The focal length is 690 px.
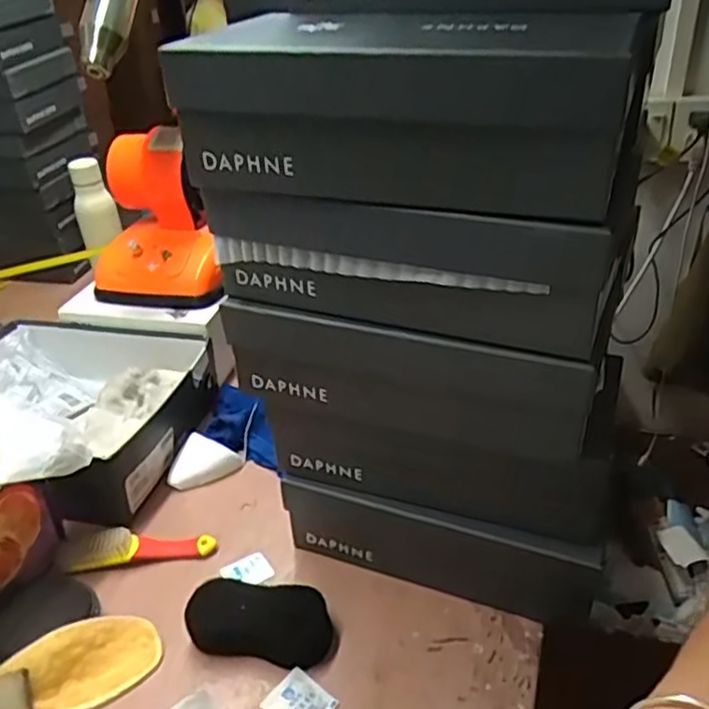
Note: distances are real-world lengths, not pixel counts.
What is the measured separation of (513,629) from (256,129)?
0.483 m

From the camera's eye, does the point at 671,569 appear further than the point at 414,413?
Yes

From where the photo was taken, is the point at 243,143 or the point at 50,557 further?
the point at 50,557

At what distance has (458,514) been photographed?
618mm

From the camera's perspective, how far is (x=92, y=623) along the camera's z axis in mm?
613

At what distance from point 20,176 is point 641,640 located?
1.160m

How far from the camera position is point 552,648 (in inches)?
34.26

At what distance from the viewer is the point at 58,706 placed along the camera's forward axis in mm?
576

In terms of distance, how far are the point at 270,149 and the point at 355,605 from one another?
0.423m

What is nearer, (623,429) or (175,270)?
(175,270)

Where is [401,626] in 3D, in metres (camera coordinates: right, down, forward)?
(0.043, 0.250, 0.635)

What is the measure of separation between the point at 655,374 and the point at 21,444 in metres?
0.971

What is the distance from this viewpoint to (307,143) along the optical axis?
1.495 ft

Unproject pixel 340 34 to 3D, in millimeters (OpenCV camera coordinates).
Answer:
(-10, -231, 497)

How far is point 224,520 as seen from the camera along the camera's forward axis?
2.451 ft

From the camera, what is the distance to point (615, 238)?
414 mm

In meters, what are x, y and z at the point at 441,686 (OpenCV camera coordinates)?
(0.074, 0.282, 0.588)

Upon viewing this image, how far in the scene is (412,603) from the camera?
653 mm

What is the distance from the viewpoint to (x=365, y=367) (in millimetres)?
543

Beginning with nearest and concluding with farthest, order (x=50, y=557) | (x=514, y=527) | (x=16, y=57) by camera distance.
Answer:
(x=514, y=527), (x=50, y=557), (x=16, y=57)

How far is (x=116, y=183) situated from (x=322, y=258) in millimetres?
555

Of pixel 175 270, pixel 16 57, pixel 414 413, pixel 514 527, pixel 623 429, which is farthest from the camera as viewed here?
pixel 623 429

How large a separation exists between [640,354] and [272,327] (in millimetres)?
835
